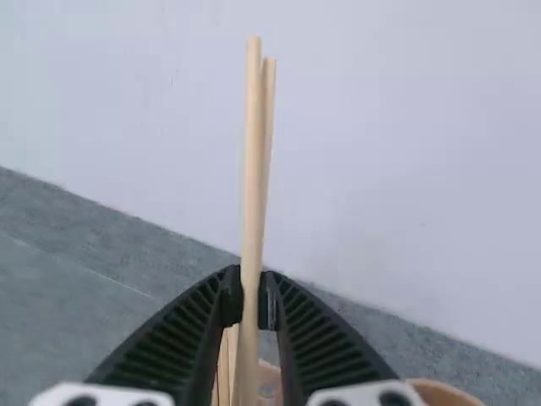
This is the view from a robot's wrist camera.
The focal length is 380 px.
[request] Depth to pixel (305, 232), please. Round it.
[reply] Around 42 centimeters.
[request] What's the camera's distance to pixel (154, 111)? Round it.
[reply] Around 38 centimeters.
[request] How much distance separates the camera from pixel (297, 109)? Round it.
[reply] Around 34 centimeters.
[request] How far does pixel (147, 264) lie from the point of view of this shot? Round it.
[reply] Around 39 centimeters.
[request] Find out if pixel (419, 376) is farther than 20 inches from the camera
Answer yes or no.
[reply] No.
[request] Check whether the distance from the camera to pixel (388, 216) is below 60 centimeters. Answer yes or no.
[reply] Yes.
